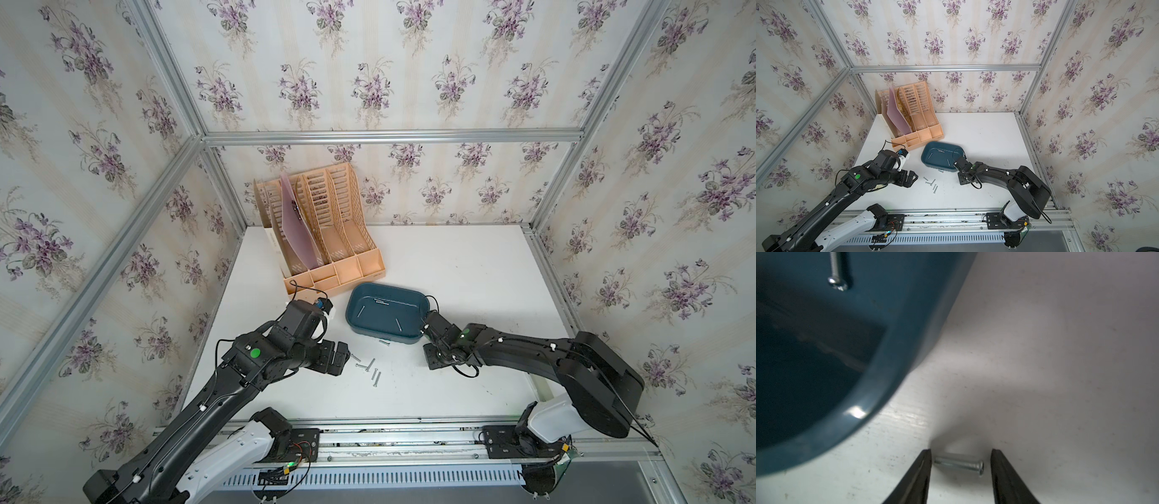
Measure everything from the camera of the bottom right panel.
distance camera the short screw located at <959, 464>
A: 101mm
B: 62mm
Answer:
A
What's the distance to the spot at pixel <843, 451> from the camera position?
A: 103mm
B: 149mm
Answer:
A
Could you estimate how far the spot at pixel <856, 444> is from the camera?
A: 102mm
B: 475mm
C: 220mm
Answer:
A
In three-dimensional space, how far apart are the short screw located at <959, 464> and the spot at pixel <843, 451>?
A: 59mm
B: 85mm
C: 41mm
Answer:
B
